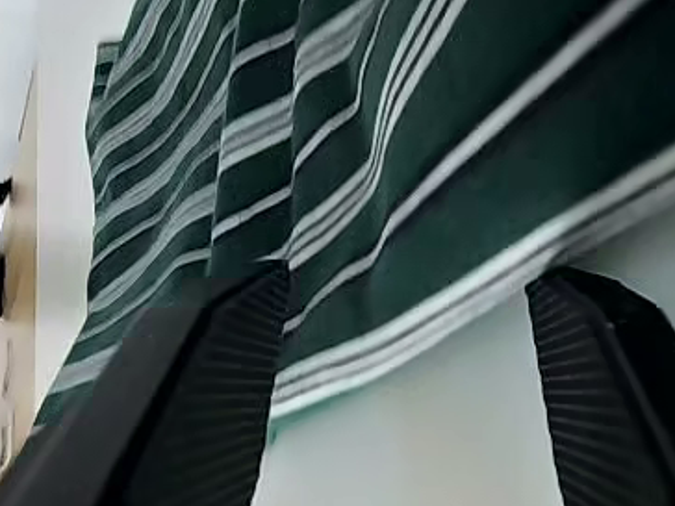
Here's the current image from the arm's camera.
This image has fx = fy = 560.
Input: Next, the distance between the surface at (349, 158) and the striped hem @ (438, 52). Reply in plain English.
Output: The surface at (349, 158) and the striped hem @ (438, 52) are 37 mm apart.
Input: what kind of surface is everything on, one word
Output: table
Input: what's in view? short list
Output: striped cloth, white surface, two black gripper fingers
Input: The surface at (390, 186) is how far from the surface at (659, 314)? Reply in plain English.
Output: The surface at (659, 314) and the surface at (390, 186) are 58 mm apart.
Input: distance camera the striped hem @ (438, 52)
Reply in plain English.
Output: The camera is separated from the striped hem @ (438, 52) by 98 mm.
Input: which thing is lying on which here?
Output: The green and white striped cloth is on the white surface.
